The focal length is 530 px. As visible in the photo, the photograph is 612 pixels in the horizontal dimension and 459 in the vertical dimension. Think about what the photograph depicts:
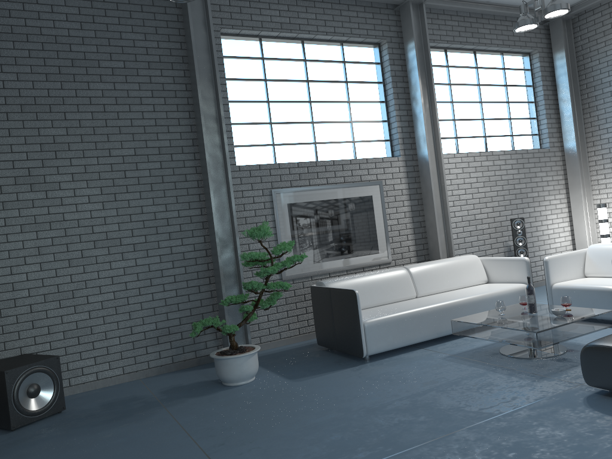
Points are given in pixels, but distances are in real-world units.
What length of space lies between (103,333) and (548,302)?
444cm

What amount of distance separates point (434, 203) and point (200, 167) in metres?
2.88

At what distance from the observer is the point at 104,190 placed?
5.07 m

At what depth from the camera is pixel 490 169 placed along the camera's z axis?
24.2 feet

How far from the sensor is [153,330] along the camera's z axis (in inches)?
205

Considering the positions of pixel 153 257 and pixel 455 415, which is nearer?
pixel 455 415

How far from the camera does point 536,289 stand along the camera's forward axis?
7483 millimetres

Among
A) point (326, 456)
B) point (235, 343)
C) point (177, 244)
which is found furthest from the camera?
point (177, 244)

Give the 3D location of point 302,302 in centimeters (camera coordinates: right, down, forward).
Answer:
(-4, 82, 595)

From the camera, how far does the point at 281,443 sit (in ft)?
10.3

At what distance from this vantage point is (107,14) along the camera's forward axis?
516cm

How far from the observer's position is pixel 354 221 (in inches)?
248

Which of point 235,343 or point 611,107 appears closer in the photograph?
point 235,343

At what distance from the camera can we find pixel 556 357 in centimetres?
420

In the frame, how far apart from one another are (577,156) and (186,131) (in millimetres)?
5715

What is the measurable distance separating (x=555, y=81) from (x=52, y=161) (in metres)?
7.13

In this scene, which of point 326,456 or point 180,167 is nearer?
point 326,456

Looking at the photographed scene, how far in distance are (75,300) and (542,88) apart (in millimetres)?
7040

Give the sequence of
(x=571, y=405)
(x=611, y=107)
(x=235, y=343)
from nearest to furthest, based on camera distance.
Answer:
(x=571, y=405), (x=235, y=343), (x=611, y=107)

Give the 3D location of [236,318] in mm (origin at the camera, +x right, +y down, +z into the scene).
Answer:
(-700, 906, 5371)

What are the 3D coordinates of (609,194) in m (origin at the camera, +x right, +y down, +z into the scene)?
(4.44, -0.51, 7.75)

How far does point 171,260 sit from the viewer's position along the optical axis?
17.4 feet

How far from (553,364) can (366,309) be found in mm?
1857
